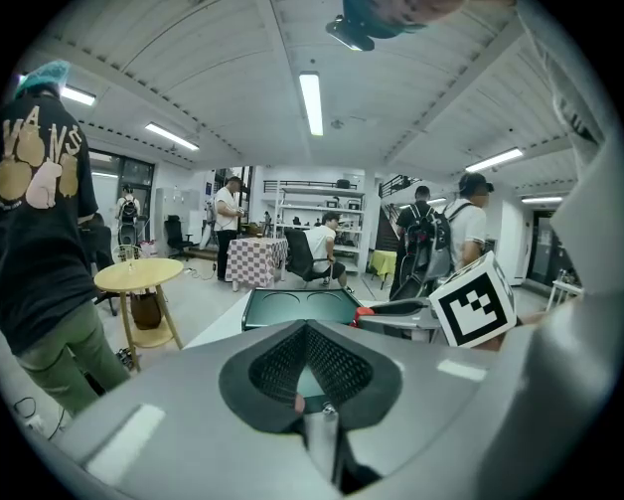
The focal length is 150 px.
Given the box located at x=296, y=307 and pixel x=416, y=143, return the one farther from the camera. pixel x=416, y=143
Find the depth of pixel x=411, y=336. roughly 0.15 m
Which has the lower depth value, pixel x=288, y=142 or pixel x=242, y=124? pixel x=242, y=124
the depth at pixel x=218, y=148? roughly 3.00 m
What's the camera depth reading for pixel x=340, y=158? roughly 3.49 m
